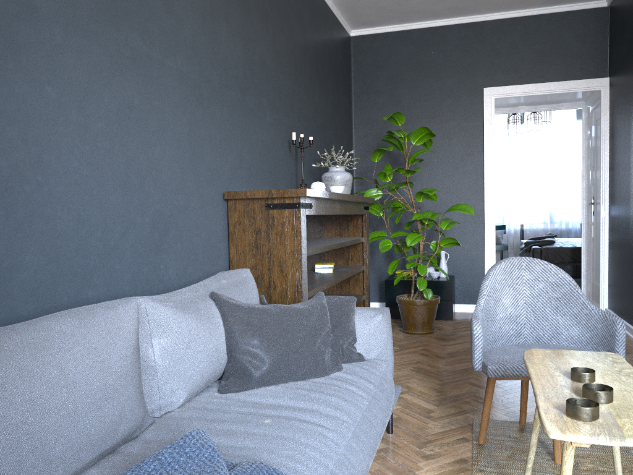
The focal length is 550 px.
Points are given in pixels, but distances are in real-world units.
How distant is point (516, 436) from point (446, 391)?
692 millimetres

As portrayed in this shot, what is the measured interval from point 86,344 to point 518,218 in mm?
9444

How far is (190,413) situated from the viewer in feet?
5.65

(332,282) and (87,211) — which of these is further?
(332,282)

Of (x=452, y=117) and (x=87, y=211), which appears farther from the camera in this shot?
(x=452, y=117)

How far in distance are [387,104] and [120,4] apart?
13.4 ft

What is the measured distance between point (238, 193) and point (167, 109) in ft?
2.01

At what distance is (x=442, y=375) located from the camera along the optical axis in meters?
3.50

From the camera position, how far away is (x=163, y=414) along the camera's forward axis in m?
1.71

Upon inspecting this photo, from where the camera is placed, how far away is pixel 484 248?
5.59 m

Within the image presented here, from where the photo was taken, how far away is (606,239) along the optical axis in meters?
5.27

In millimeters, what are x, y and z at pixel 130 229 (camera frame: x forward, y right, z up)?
(2119, -718, 66)

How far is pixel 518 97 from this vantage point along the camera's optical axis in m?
5.77

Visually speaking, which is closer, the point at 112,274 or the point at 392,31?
the point at 112,274

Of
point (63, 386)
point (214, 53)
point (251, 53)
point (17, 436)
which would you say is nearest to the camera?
point (17, 436)

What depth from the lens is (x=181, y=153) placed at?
249 cm

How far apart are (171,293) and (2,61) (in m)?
0.91

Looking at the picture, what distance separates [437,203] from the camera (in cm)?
573

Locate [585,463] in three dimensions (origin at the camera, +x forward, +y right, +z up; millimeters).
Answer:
(2221, 1088, -880)

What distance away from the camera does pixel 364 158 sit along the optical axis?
5918 millimetres

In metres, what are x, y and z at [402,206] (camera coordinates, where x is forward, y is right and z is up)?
(4.80, 0.76, 0.35)

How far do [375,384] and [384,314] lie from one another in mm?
414

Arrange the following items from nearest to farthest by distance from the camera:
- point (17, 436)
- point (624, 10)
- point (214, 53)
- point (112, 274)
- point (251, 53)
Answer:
1. point (17, 436)
2. point (112, 274)
3. point (214, 53)
4. point (251, 53)
5. point (624, 10)
